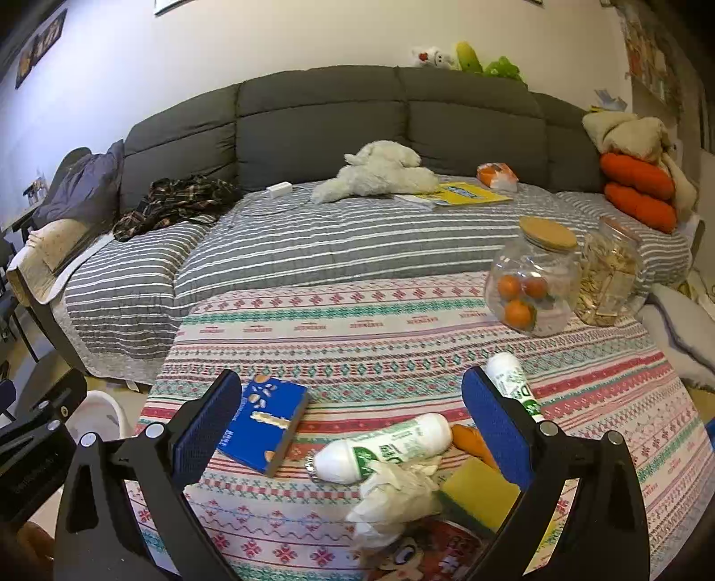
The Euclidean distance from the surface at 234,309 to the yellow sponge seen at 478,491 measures 370 millimeters.
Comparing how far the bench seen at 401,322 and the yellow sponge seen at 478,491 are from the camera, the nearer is the yellow sponge.
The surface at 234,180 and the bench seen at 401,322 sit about 773 millimeters from each other.
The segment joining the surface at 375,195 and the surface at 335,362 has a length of 435 millimeters.
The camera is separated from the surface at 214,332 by 348 millimeters.
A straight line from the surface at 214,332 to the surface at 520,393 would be 373 millimeters long.
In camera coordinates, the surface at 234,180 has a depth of 808 millimeters.
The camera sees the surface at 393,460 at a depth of 183 millimeters.
